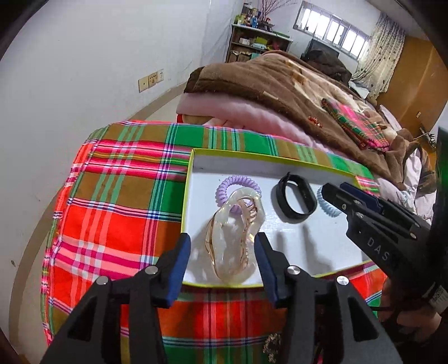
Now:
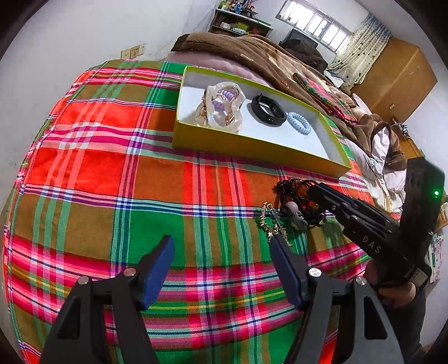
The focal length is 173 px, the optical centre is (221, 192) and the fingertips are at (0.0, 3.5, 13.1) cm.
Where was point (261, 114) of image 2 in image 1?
[287, 209]
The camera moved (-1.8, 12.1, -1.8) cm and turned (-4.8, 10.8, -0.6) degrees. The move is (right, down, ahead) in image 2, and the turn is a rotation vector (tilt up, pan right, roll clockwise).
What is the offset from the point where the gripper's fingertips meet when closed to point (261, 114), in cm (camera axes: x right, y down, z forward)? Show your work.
Match in image 1: (287, 209)
Lens distortion: too large to triangulate
Estimated depth: about 23.2 cm
Right of the camera: about 6.0 cm
Down from the camera: about -11.6 cm
From the fingertips = (right, down, depth) - fingertips = (6.0, -11.6, 23.2) - (0.0, 3.5, 13.1) = (6.0, -15.1, 10.1) cm
Between the fingers? no
